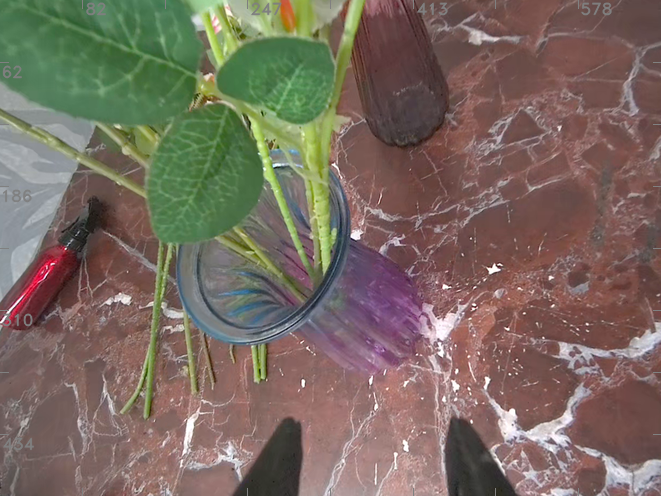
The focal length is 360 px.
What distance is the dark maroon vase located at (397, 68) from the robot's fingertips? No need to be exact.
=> 32 centimetres
